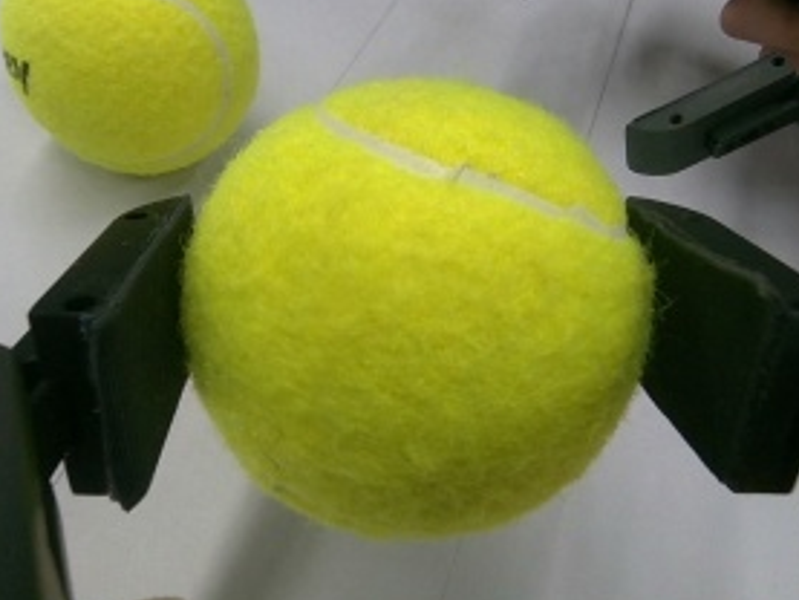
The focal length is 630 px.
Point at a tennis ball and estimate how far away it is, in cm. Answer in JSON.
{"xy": [419, 269], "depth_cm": 7.5}
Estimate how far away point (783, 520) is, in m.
0.169
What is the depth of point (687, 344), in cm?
9.1
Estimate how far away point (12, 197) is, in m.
0.181
